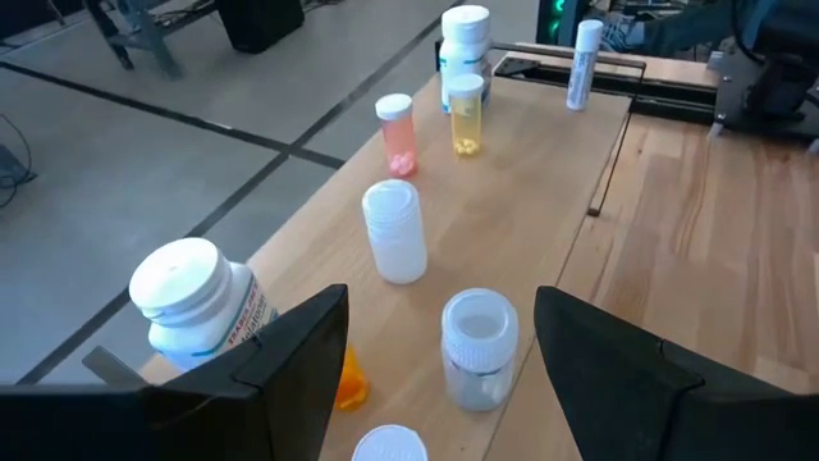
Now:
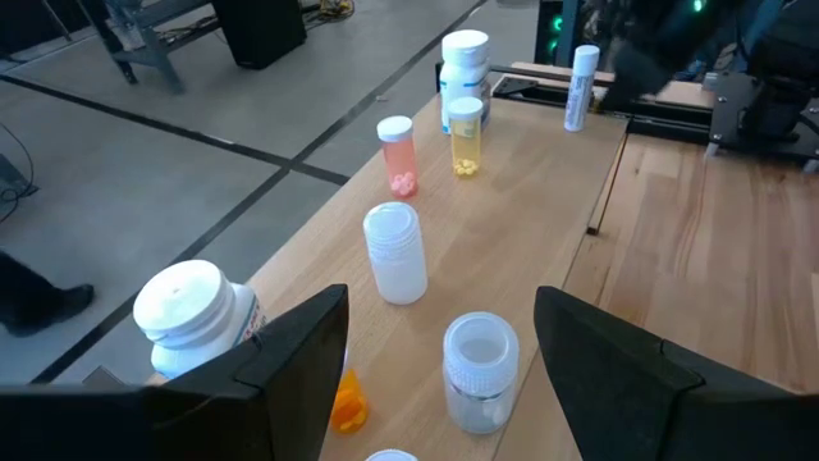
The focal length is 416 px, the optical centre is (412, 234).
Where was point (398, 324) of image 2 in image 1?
[398, 303]
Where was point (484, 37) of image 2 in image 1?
[485, 13]
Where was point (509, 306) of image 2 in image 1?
[509, 285]
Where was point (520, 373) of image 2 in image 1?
[519, 350]
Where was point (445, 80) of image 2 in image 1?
[445, 57]
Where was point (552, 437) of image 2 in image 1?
[551, 415]
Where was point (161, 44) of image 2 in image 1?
[157, 27]
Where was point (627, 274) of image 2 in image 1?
[628, 255]
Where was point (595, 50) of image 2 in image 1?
[599, 24]
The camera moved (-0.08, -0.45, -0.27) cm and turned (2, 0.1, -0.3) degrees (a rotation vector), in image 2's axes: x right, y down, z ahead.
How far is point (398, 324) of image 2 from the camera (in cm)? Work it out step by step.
In image 1: (398, 303)
Lens distortion: small
Without the rotation = (398, 303) rotated by (-2, -0.1, 0.3) degrees = (397, 318)
Parallax in y = 318 - 324 = -6 px, too small to triangulate
Depth ~ 25.7 cm
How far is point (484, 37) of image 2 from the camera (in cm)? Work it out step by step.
In image 1: (485, 13)
Lens distortion: small
Without the rotation = (485, 13) rotated by (-2, -0.1, 0.3) degrees = (484, 32)
Parallax in y = 32 - 37 = -5 px, too small to triangulate
Depth ~ 35.0 cm
